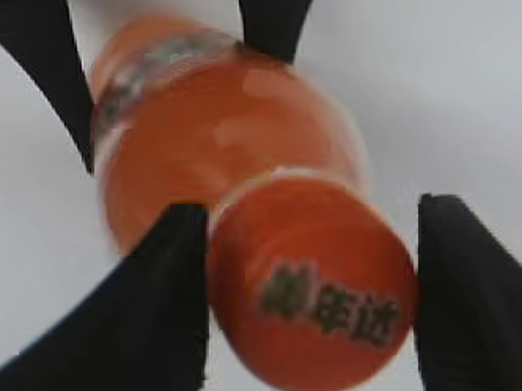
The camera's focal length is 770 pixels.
**Question:** Suppose the picture is drawn on a screen starting at its bottom row. Which shows up first, the bottle located at (x=206, y=121) or the orange cap located at (x=312, y=277)?
**Answer:** The orange cap.

**Question:** Consider two claims. First: the orange cap located at (x=312, y=277) is farther from the lens than the bottle located at (x=206, y=121). Second: the bottle located at (x=206, y=121) is farther from the lens than the orange cap located at (x=312, y=277). Which one is correct, the first claim or the second claim?
**Answer:** The second claim.

**Question:** After a horizontal flip of the picture, would the orange cap located at (x=312, y=277) sit further to the left or right than the bottle located at (x=206, y=121)?
**Answer:** Left.

**Question:** Lowering the maximum range of a depth filter until one of the orange cap located at (x=312, y=277) or the bottle located at (x=206, y=121) is dropped, which goes first?
**Answer:** The bottle.

